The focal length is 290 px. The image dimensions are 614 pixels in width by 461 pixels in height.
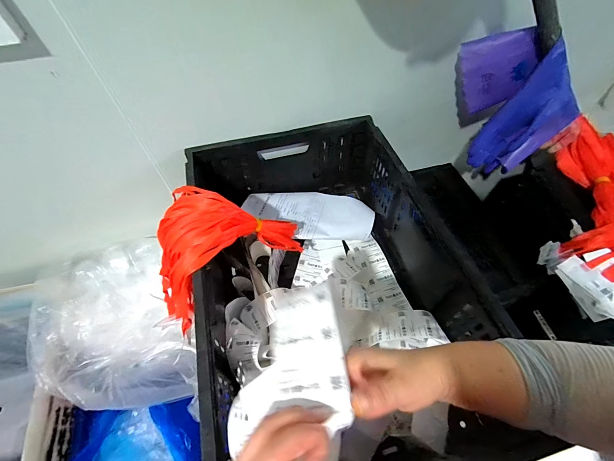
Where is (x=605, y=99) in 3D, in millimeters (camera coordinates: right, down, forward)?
(811, -356, 798)

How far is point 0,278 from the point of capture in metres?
1.125

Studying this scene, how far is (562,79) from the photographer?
505 mm

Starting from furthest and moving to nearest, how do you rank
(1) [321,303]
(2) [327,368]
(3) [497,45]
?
(3) [497,45] > (1) [321,303] > (2) [327,368]

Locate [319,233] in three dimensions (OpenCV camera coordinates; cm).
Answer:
(2.8, 0.6, 66.6)

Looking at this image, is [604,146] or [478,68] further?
[604,146]

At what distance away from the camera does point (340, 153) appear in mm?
681

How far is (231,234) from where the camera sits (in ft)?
1.583

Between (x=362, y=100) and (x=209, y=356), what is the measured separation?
556 mm

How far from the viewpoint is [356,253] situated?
0.680 m

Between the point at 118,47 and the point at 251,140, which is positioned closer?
the point at 118,47

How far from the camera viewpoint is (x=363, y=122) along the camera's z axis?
2.057ft

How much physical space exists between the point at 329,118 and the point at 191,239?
1.267 ft

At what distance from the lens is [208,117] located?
22.44 inches

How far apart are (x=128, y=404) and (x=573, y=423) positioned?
714 mm

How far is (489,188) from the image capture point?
1.087 meters

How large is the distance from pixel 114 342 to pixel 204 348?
1.650 feet

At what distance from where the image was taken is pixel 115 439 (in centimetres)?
66.4

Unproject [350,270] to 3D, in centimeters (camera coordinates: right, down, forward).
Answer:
(9.1, 8.5, 62.2)

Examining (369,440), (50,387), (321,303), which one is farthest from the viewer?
(50,387)

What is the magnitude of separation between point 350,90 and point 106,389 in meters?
0.774

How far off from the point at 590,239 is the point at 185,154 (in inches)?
34.46
